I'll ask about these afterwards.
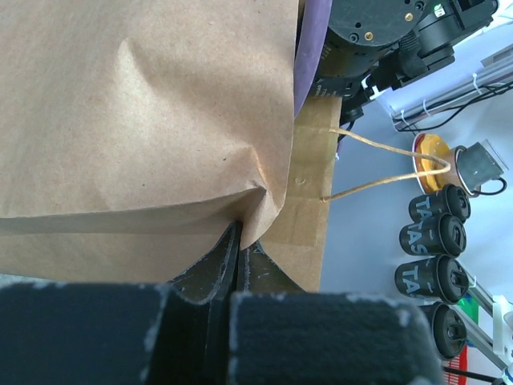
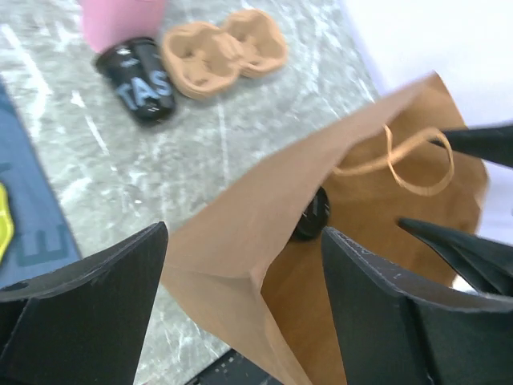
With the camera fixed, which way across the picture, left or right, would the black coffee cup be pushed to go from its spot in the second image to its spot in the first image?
Right.
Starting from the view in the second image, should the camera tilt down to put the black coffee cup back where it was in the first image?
No.
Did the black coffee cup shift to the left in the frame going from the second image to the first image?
No.
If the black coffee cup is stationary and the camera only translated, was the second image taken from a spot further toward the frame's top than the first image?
No.
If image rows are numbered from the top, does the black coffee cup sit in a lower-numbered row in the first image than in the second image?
No.
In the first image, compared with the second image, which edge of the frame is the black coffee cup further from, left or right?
Left.
